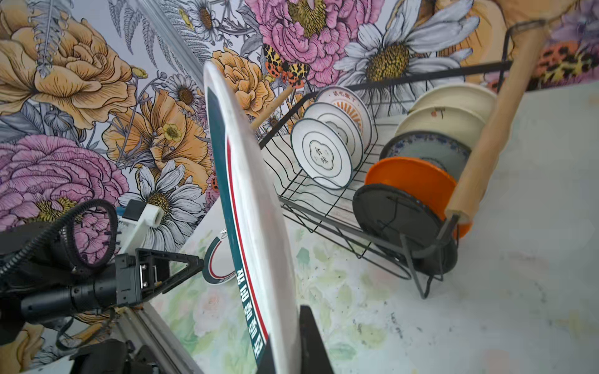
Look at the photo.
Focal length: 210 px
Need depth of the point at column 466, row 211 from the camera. 16 centimetres
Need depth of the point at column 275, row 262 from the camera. 8 centimetres
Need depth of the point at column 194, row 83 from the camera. 80 centimetres
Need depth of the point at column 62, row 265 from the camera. 26 centimetres
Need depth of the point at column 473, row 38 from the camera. 41 centimetres
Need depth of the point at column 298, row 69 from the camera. 63 centimetres
